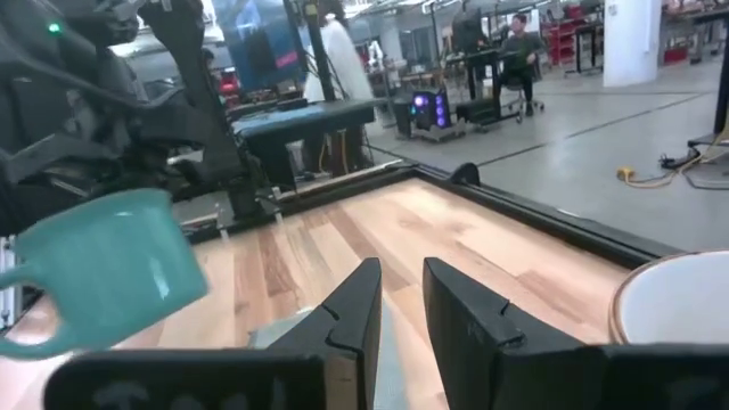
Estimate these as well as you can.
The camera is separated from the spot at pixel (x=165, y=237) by 0.291 meters.
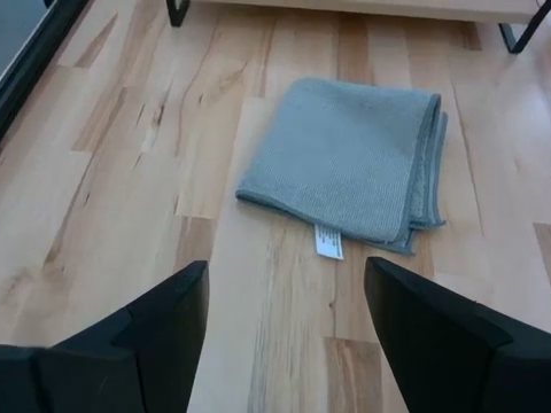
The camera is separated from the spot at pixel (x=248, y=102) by 0.385 meters.
